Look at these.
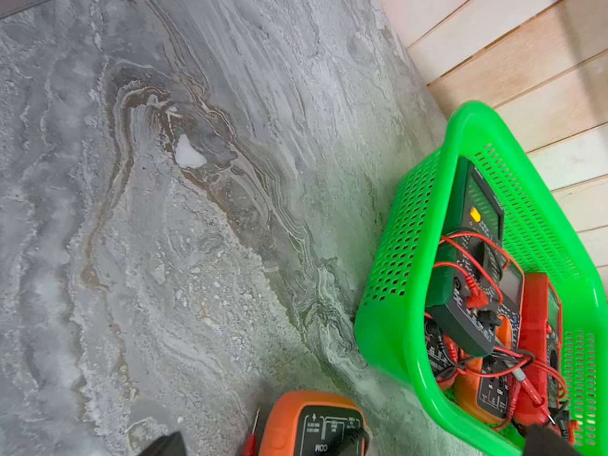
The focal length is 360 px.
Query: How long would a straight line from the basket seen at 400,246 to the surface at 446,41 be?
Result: About 275 millimeters.
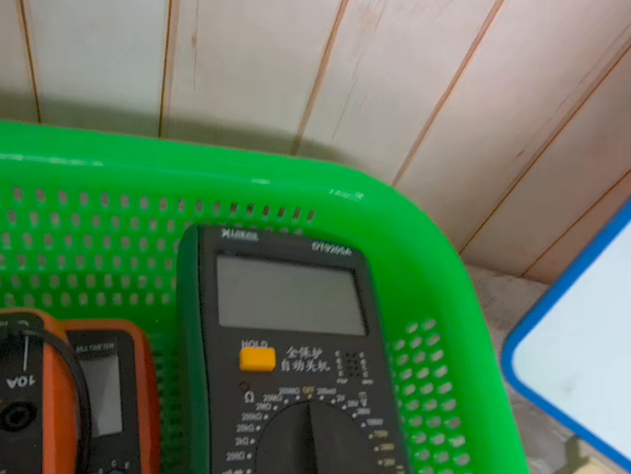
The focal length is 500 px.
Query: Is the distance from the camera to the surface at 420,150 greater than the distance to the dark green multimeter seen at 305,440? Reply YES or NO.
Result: YES.
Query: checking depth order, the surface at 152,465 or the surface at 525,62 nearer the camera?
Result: The surface at 152,465.
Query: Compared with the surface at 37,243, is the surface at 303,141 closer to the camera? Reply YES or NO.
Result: NO.
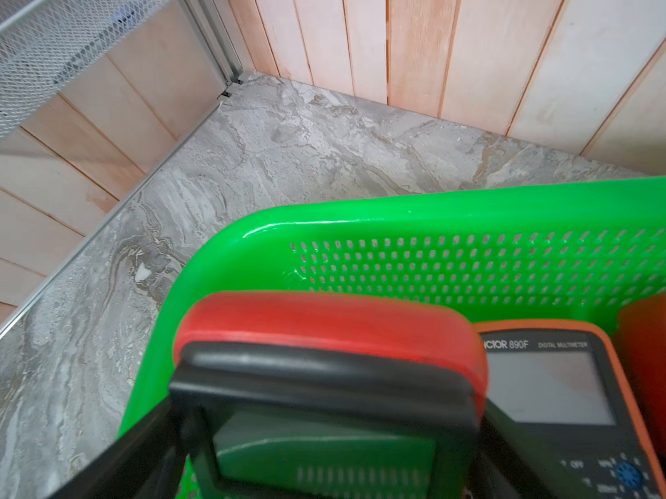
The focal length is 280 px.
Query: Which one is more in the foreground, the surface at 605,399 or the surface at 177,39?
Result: The surface at 605,399.
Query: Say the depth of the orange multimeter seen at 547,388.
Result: About 143 millimeters.
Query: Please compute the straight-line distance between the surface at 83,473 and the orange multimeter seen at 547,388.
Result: About 183 millimeters.
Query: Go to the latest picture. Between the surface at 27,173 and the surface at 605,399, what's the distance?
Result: About 531 millimeters.
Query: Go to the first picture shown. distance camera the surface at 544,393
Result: About 342 millimeters.
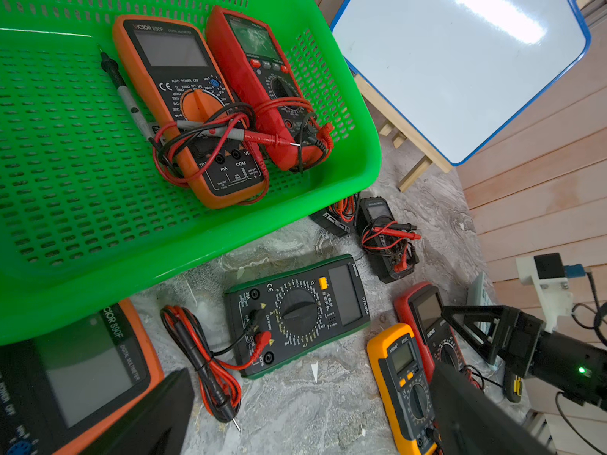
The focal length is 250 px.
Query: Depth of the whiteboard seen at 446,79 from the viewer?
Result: About 345 millimeters.
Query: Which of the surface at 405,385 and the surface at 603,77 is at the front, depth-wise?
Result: The surface at 405,385.
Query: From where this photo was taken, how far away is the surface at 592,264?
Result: About 477 millimeters.
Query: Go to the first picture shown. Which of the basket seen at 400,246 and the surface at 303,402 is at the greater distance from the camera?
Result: The basket seen at 400,246.
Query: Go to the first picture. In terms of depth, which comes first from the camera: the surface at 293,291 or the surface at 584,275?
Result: The surface at 293,291.
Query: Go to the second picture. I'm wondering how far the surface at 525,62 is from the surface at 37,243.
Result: About 239 millimeters.
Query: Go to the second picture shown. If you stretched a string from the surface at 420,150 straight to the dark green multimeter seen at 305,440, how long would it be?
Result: About 182 millimeters.
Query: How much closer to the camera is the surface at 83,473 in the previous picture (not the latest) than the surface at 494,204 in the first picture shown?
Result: 286 millimeters.
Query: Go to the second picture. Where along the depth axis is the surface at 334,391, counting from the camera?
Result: About 186 millimeters.
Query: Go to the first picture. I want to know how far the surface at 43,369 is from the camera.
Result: About 192 millimeters.
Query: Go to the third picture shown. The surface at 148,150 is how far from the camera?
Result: About 400 millimeters.
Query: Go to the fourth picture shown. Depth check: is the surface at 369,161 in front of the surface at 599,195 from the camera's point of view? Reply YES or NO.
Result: YES.
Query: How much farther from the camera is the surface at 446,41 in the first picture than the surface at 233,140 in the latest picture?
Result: 156 millimeters.
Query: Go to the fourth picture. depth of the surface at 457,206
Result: About 585 millimeters.
